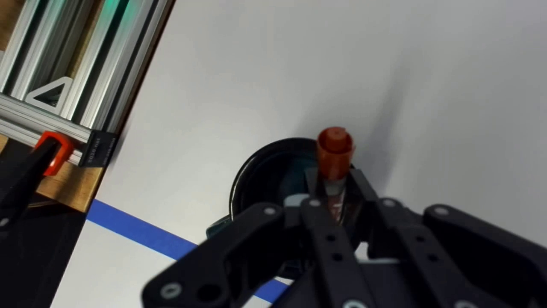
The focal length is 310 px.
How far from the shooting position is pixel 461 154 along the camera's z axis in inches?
12.35

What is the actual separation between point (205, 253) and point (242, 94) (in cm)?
25.6

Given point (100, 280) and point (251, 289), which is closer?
point (251, 289)

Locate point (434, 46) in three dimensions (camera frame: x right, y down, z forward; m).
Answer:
(0.161, -0.111, 0.318)

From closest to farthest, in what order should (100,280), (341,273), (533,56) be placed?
(341,273) → (533,56) → (100,280)

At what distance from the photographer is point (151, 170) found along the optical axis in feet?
1.115

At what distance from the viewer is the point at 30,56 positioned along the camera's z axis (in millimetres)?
315

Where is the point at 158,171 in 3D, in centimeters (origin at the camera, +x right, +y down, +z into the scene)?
(-12.7, 1.7, 33.9)

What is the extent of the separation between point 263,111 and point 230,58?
2.66 inches

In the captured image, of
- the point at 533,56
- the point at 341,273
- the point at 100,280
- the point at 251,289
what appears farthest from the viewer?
the point at 100,280

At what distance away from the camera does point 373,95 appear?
322 mm

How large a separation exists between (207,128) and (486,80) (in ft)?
0.945

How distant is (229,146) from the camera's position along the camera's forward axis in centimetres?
33.3

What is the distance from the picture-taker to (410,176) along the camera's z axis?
0.317 meters

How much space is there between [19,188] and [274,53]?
272mm

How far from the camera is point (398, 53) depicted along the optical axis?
32.1cm

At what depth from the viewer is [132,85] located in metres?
0.335

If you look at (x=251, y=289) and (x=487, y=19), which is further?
(x=487, y=19)

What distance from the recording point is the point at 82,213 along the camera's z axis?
352mm

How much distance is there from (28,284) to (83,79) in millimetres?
237

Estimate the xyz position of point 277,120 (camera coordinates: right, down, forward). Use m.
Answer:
(0.002, -0.037, 0.329)

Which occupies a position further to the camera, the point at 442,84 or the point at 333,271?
the point at 442,84

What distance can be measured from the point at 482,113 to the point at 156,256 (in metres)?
0.367
